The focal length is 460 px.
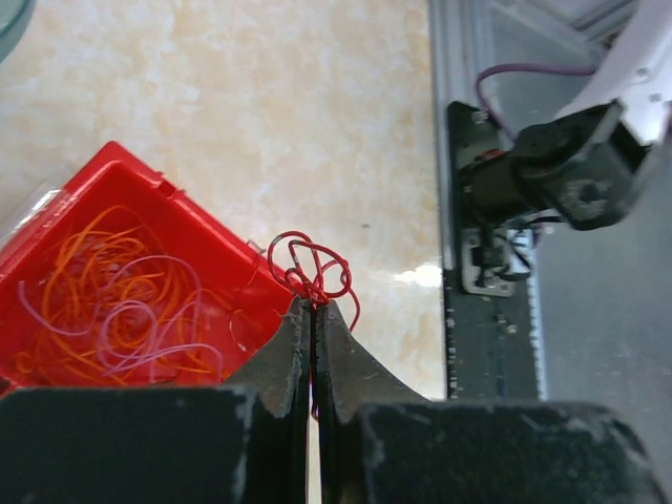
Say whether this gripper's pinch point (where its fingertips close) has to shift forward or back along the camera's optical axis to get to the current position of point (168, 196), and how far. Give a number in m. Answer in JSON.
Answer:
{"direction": "forward", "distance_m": 0.075}

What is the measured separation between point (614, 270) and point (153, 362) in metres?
0.56

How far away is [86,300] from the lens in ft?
0.72

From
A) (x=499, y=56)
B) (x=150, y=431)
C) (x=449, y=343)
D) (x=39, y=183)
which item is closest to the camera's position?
(x=150, y=431)

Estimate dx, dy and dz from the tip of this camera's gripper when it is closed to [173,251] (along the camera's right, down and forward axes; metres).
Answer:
(-0.086, -0.020, 0.106)

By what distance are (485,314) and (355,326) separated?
0.15 m

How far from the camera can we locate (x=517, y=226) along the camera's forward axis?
49.1 centimetres

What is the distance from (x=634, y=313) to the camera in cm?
58.6

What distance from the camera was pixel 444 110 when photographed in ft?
1.54

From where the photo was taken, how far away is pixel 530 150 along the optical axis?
0.37 meters

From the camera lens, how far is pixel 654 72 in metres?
0.36

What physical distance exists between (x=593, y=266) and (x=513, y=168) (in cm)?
24.8

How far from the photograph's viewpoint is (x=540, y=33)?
0.60m

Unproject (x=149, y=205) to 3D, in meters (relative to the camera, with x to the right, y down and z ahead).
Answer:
(-0.096, -0.024, 0.229)

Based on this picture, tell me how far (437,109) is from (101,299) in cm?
36.8

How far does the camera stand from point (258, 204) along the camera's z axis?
0.34 m

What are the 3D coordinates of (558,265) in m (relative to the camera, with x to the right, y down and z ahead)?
(0.248, 0.015, 0.518)

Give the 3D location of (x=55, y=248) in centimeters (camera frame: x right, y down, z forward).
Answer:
(-12.8, -0.2, 20.0)

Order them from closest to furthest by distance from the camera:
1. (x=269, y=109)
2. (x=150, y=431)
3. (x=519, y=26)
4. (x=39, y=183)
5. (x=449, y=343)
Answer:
(x=150, y=431), (x=39, y=183), (x=269, y=109), (x=449, y=343), (x=519, y=26)

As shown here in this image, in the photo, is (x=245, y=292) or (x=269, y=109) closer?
(x=245, y=292)

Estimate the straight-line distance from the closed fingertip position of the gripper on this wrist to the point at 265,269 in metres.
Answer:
0.10

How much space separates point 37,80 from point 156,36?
0.09 metres

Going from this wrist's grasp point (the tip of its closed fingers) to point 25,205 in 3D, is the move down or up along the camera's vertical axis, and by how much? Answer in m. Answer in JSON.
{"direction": "up", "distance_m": 0.047}

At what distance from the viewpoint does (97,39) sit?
0.969 ft

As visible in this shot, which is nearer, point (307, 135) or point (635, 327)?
point (307, 135)

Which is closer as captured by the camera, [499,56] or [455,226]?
[455,226]

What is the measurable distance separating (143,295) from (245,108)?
17.3 centimetres
